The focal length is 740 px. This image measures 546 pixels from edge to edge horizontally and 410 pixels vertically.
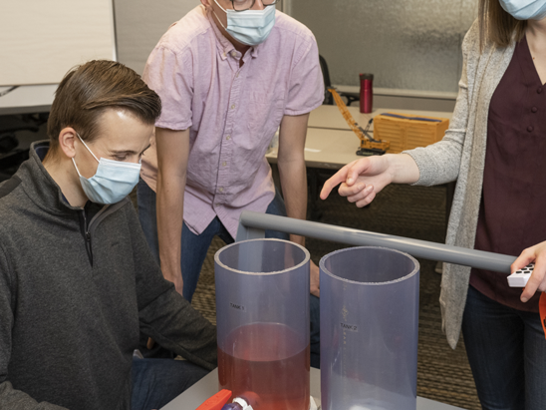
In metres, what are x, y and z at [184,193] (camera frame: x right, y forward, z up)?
(-0.22, 1.86, 0.03)

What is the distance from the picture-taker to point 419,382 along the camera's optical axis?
2499mm

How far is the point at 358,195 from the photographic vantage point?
1.16 m

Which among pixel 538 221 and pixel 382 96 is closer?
pixel 538 221

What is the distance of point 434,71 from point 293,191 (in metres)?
3.17

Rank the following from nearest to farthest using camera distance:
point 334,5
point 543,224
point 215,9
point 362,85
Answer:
point 543,224, point 215,9, point 362,85, point 334,5

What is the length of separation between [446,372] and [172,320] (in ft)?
4.85

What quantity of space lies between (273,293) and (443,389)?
1.74 metres

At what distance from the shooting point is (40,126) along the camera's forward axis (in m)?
4.55

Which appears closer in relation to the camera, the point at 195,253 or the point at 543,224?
the point at 543,224

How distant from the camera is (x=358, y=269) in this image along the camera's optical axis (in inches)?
39.4

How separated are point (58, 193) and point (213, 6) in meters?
0.67

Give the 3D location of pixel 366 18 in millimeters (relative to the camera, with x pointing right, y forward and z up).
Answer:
(624, 4845, 1247)

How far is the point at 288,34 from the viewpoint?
181 centimetres

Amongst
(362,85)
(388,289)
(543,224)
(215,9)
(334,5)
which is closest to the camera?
(388,289)

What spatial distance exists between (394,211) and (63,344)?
317cm

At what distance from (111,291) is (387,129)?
75.4 inches

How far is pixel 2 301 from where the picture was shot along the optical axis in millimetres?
1172

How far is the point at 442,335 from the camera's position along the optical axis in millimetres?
2891

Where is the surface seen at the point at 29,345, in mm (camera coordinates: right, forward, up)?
(-402, 1249, -231)

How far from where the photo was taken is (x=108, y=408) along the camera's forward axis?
1.37m

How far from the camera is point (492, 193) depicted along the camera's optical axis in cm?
126

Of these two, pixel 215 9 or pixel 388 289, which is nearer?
pixel 388 289
